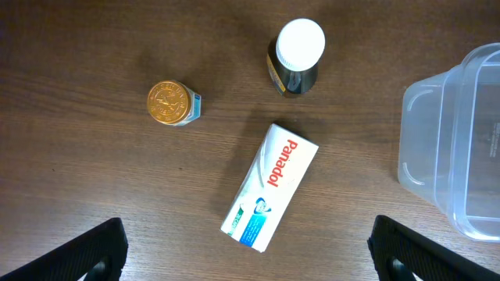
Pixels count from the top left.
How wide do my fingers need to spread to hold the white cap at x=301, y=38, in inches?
1.2 in
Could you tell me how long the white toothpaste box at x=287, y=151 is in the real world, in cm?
12.0 cm
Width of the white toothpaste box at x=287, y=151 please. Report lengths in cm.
4.9 cm
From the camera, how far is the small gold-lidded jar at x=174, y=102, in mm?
227 mm
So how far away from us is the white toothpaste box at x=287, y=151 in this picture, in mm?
246 mm
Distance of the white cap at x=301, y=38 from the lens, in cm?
16.1 cm
